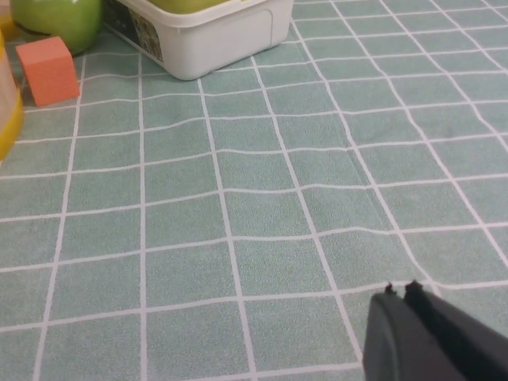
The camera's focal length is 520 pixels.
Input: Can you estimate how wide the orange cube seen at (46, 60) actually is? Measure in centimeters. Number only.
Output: 4
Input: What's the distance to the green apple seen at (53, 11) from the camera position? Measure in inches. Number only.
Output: 16
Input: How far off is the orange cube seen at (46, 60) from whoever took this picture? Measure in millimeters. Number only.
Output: 376
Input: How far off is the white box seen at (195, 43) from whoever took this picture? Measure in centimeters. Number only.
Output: 39
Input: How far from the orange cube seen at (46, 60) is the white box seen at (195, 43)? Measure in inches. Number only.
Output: 4
